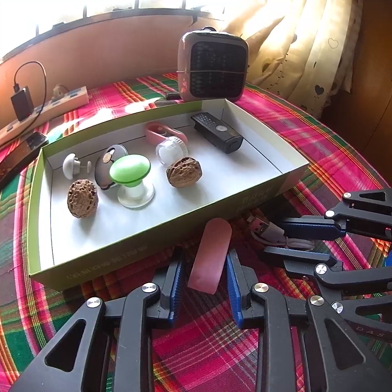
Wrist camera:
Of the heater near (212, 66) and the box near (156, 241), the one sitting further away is the heater.
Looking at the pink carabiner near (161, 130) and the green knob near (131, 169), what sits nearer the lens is the green knob.
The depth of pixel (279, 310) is 5.9 cm.
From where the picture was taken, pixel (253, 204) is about 14.7 cm away.
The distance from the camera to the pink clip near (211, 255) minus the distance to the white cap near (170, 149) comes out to -5.6 cm.
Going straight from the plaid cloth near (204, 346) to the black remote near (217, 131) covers 19.5 cm.
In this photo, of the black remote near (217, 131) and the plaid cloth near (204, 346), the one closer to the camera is the plaid cloth.
